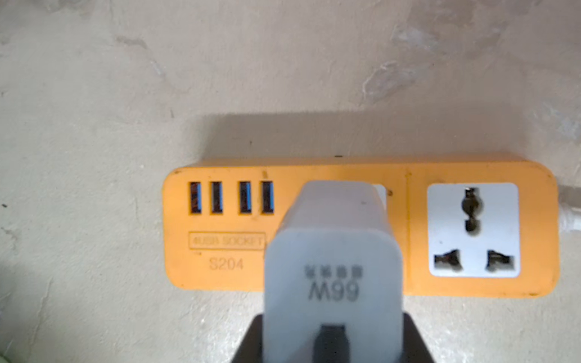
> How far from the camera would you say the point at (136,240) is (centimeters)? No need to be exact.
about 22 cm
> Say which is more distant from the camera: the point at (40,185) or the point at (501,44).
the point at (40,185)
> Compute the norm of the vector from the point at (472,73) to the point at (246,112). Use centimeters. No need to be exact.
about 11 cm
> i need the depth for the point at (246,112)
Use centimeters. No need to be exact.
about 19 cm
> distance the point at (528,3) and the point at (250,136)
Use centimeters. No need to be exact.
about 14 cm
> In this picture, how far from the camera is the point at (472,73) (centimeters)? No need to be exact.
about 16 cm
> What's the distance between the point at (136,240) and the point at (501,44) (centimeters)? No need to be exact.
about 20 cm
